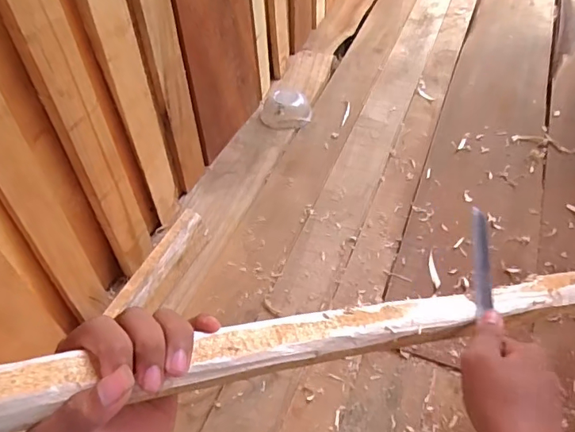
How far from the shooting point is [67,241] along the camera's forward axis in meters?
0.596

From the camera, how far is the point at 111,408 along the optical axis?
260mm

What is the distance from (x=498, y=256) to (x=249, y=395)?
409mm

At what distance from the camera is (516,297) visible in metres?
0.473

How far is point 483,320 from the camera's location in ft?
1.392

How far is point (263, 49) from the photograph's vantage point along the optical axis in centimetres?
96.2

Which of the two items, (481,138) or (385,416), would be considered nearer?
(385,416)

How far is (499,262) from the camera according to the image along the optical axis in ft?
2.358

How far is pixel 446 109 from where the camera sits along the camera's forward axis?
98.2cm

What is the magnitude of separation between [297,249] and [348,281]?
0.306 feet

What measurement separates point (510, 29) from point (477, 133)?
0.424 metres

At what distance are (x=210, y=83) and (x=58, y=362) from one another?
0.613 meters

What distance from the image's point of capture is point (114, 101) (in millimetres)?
616

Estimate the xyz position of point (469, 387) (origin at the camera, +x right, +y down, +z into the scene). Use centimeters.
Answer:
(13.7, 12.8, 37.0)

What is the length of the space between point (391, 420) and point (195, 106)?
21.08 inches

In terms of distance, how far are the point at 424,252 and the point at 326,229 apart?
0.153 meters

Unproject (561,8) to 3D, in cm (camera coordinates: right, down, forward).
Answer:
(69.2, -52.4, 124.2)

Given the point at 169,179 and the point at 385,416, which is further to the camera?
the point at 169,179

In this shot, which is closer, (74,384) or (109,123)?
(74,384)

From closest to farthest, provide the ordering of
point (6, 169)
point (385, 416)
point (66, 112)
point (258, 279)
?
point (6, 169)
point (66, 112)
point (385, 416)
point (258, 279)

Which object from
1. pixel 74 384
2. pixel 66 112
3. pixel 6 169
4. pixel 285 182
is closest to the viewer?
pixel 74 384

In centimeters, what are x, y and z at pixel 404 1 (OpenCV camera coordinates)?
(30.1, -55.3, 127.8)

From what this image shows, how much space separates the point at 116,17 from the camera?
567 millimetres
